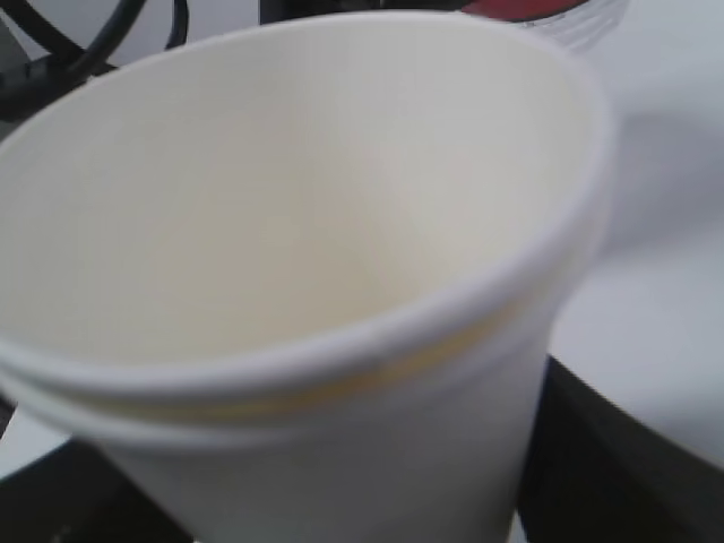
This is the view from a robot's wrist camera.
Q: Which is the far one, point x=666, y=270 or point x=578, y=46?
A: It would be point x=578, y=46.
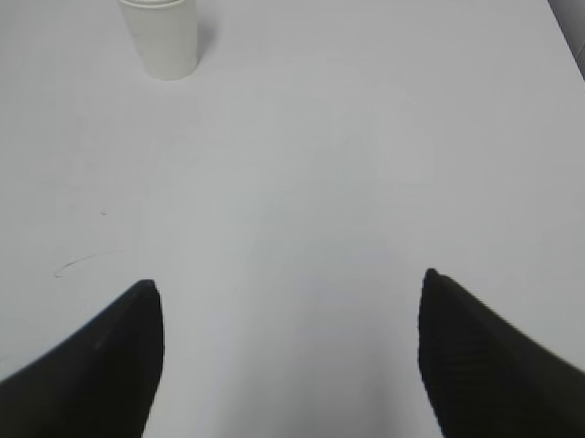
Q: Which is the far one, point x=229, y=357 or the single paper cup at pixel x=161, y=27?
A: It would be the single paper cup at pixel x=161, y=27.
